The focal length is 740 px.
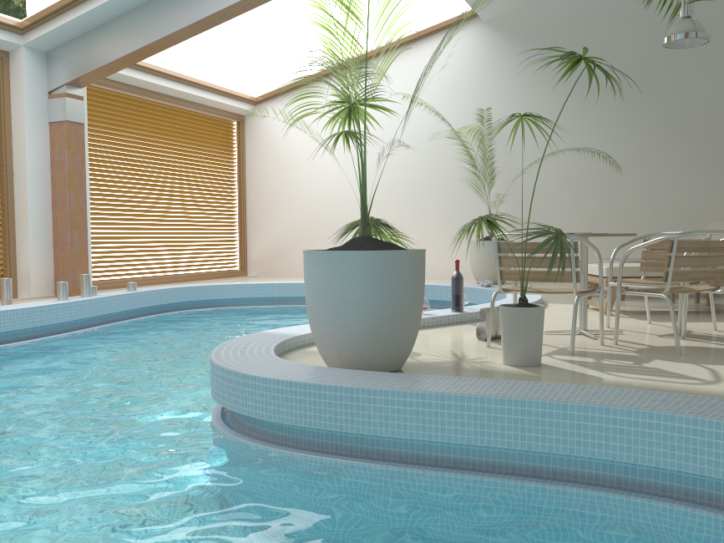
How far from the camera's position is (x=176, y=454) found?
3.31 meters

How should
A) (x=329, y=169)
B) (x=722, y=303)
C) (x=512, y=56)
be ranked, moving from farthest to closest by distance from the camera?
(x=329, y=169) > (x=512, y=56) > (x=722, y=303)

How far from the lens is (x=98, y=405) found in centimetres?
429

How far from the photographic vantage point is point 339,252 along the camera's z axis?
12.1 feet

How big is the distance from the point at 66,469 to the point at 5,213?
264 inches

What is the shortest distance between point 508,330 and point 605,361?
616 mm

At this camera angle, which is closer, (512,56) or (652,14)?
(652,14)

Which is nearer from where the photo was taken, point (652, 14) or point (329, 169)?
point (652, 14)

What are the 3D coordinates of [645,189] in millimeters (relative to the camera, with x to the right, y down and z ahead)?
(4216, -1221, 11169)

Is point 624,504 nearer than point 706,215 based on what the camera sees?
Yes

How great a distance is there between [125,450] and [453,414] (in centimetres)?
152

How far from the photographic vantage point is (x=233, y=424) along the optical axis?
3.84 metres

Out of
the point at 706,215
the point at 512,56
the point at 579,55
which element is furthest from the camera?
the point at 512,56

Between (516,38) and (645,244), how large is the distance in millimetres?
8040

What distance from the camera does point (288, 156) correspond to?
44.2 feet

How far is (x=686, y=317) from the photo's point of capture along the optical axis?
16.7 ft

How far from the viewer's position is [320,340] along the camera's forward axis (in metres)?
3.86

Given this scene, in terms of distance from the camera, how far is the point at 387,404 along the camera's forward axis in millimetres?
3098

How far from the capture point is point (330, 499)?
273cm

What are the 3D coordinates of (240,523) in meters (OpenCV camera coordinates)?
(-0.42, 0.86, 2.50)

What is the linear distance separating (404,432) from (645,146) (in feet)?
30.7

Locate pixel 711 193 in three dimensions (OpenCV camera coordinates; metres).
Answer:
(5.01, -1.12, 10.83)

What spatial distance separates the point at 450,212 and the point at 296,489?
32.2 ft
